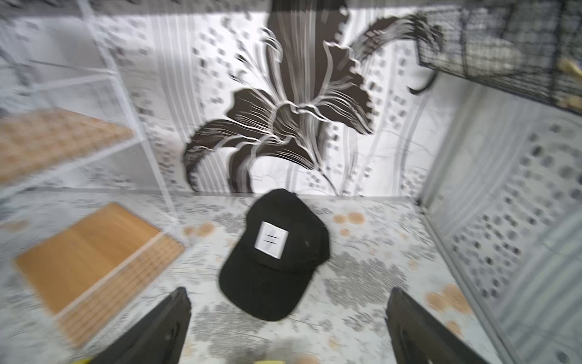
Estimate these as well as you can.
Looking down from my wrist, is the black cap off to my left? Answer yes or no.
yes
how far ahead along the gripper direction is the black cap
I need it in centimeters. Tell me briefly.
Looks like 21.1 centimeters.
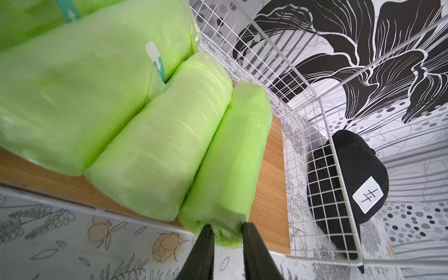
how far ahead along the gripper direction is the outer green roll at (228, 155)
I need it in centimeters. Tell me briefly.
Looks like 3.6 centimeters.
